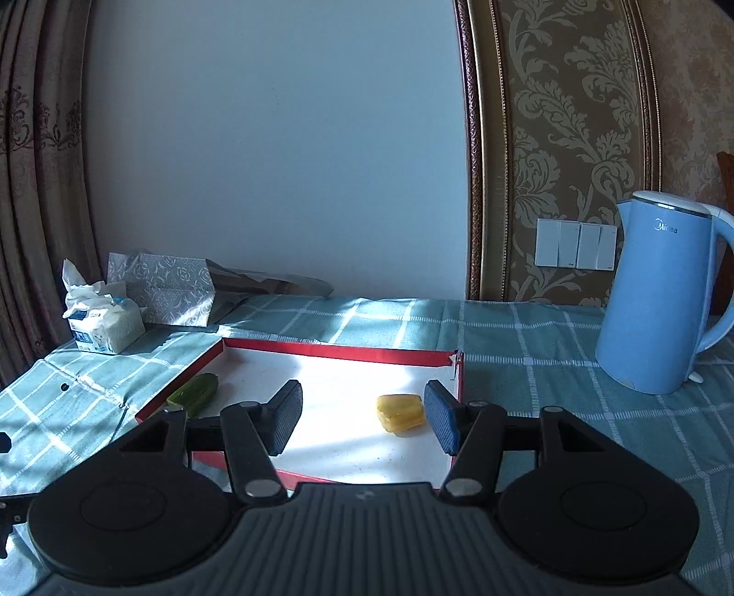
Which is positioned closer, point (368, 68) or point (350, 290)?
point (368, 68)

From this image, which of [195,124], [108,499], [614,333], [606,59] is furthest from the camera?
[195,124]

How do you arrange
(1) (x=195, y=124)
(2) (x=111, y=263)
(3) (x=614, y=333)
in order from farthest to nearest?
(1) (x=195, y=124) → (2) (x=111, y=263) → (3) (x=614, y=333)

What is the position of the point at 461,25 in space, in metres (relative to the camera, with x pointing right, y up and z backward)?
(0.174, 0.498, -0.441)

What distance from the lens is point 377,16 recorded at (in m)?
0.531

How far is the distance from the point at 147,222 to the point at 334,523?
1120mm

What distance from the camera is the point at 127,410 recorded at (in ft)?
1.142

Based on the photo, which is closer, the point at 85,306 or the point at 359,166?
the point at 85,306

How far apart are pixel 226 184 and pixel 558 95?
77.1cm

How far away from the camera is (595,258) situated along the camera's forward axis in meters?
0.546

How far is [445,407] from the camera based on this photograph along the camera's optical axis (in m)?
0.101

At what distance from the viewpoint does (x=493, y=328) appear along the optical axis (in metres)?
0.497

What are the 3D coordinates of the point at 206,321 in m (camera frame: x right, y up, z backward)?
(-0.261, -0.026, -0.527)

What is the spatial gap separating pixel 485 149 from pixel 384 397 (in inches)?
17.87

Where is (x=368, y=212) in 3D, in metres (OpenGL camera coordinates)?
(0.010, 0.200, -0.716)

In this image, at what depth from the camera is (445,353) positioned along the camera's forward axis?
379 millimetres

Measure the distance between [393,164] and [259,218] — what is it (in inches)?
13.70

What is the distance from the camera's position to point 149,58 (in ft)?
2.229

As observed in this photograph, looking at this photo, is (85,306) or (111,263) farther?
(111,263)

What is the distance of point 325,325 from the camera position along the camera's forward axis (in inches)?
21.25

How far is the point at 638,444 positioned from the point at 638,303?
0.539 ft

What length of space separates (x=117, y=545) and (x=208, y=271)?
0.538m

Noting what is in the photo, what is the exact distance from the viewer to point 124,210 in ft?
2.966
